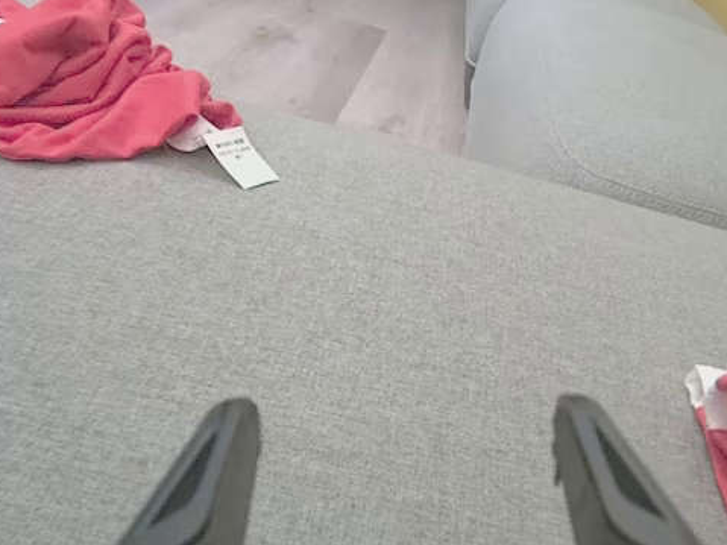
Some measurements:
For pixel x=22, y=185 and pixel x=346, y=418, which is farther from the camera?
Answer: pixel x=22, y=185
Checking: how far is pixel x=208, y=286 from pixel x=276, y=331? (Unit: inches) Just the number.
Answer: 1.4
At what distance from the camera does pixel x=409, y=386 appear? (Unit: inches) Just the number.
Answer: 10.1
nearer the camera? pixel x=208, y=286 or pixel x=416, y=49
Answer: pixel x=208, y=286
